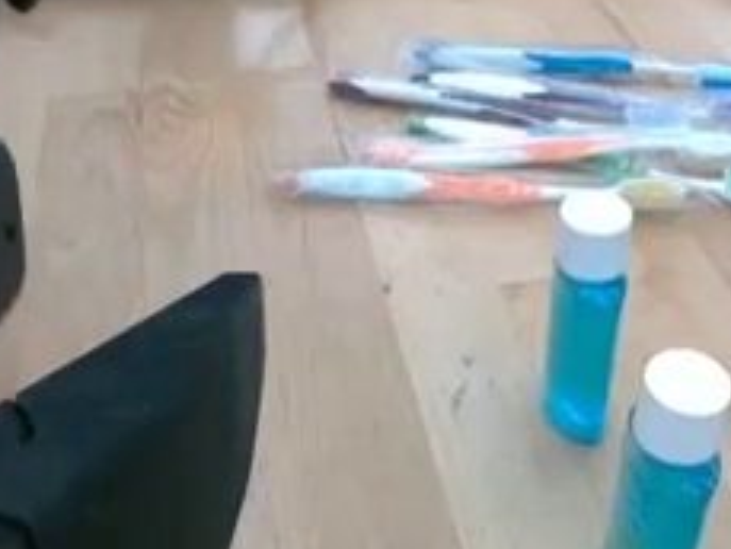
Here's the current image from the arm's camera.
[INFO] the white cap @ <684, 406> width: 2.0 centimetres
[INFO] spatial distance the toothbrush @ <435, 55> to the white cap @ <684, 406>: 33.8 centimetres
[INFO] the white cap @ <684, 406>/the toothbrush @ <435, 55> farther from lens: the toothbrush
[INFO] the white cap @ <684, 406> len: 2.8 centimetres
